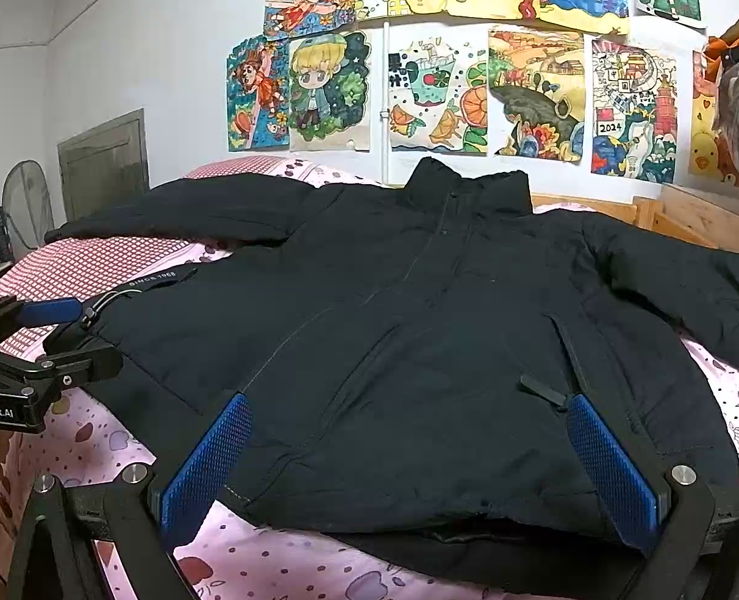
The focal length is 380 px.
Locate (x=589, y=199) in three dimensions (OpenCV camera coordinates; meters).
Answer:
(0.575, -0.262, 0.838)

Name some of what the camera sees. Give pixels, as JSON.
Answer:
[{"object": "fan", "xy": [28, 202]}]

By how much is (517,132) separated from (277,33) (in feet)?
2.617

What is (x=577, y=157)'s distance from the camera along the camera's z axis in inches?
31.93

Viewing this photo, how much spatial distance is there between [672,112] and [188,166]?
5.258 ft

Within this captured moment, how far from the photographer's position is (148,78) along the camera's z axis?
115.2 centimetres

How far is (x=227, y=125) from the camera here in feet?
3.683

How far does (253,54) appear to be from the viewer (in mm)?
988

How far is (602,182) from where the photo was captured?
0.807 metres

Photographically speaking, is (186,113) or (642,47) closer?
(642,47)

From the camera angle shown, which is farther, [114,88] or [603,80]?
[114,88]

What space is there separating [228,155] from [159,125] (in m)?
0.415

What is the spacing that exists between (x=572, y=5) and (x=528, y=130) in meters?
0.395

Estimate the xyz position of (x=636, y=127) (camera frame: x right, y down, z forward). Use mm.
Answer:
(688, -450, 720)

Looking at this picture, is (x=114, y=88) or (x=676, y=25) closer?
(x=676, y=25)

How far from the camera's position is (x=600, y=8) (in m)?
0.612

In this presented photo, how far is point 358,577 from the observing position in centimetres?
13.2

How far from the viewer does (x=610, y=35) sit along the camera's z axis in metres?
0.640
